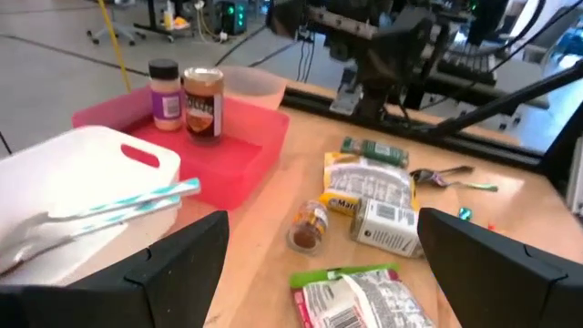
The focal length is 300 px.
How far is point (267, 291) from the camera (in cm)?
29.2
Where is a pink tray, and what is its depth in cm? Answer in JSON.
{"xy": [230, 164], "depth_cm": 45.7}
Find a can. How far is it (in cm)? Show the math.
Position in the image: (203, 78)
Opposite edges: (204, 68), (204, 141)
Span in the image = 141 - 68 = 73 px
Real span: about 11.3 cm
Distance from the camera = focal length * real span / span in the image = 300 * 11.3 / 73 = 46.4 cm
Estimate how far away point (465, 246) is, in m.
0.081
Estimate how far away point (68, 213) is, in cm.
30.1
